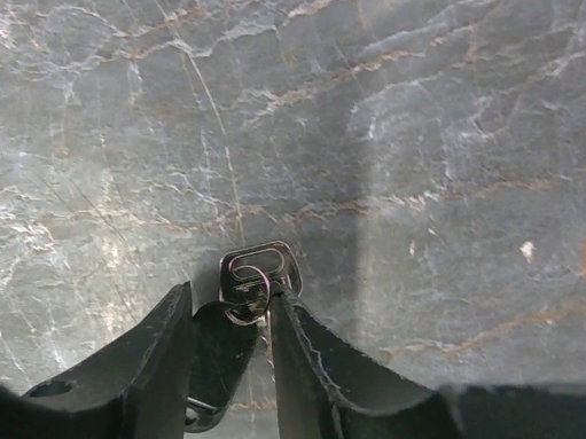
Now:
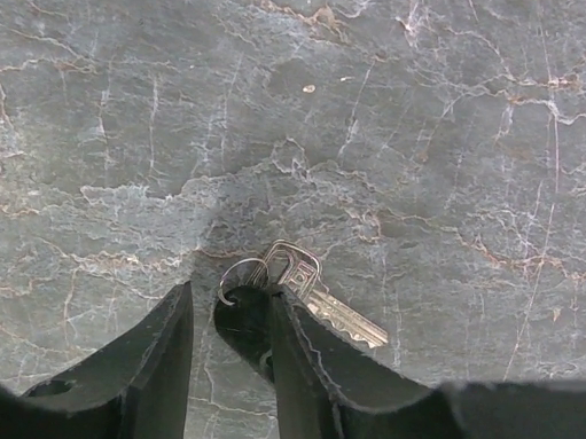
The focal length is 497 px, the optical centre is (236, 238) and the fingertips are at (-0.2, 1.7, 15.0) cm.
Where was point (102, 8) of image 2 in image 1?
out of view
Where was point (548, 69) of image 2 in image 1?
[159, 7]
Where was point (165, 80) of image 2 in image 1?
out of view
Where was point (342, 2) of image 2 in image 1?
out of view
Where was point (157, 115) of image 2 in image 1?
out of view
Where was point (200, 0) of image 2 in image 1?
out of view
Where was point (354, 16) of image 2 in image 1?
out of view
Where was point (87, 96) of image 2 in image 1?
out of view
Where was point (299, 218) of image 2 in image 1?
out of view
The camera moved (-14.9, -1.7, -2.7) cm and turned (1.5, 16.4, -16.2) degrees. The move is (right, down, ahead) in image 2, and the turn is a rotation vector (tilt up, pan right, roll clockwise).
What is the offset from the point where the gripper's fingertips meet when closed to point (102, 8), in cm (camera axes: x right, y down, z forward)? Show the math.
Match in image 1: out of view, so can't triangulate
Depth ≈ 14.5 cm
Right of the camera = (x - centre x) · depth / focal length = (102 - 236) · 14.5 / 497 = -3.9 cm
Down from the camera = (y - centre y) · depth / focal length = (8 - 238) · 14.5 / 497 = -6.7 cm
Offset = (right, down, depth) - fingertips = (-3.9, -6.7, 14.5) - (-0.2, 1.7, 15.0) = (-3.7, -8.4, -0.5) cm
Between the fingers? no
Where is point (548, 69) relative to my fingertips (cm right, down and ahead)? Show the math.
Match in image 1: (159, 7)
Lens distortion: small
Corrected for the turn = (159, 7) rotated by (-1.5, -16.4, 16.2) degrees = (79, -26)
Disparity in x = 79 - 548 = -469 px
Pixels from centre = 79 - 236 = -157 px
Depth = (focal length · move right - pixels from centre · move ahead) / disparity = (497 · (-14.9) - (-157) · (-2.7)) / (-469) = (-7405.3 - 423.9) / (-469) = -7829.2 / (-469) = 16.7 cm
Right of the camera ≈ 10.6 cm
Down from the camera ≈ -5.8 cm
Offset = (right, down, depth) - fingertips = (10.6, -5.8, 16.7) - (-0.2, 1.7, 15.0) = (10.8, -7.5, 1.7) cm
Between the fingers? no
